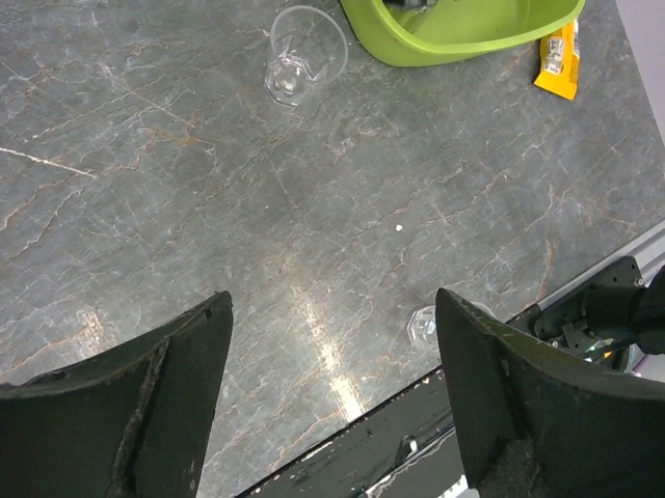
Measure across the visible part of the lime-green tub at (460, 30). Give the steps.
Real size ~ 19.5 cm
Edge pixels: (355, 33), (549, 33)
Size in pixels = 549 - 355 = 194 px
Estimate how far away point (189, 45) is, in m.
0.355
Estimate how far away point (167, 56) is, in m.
0.348
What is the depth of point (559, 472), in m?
0.068
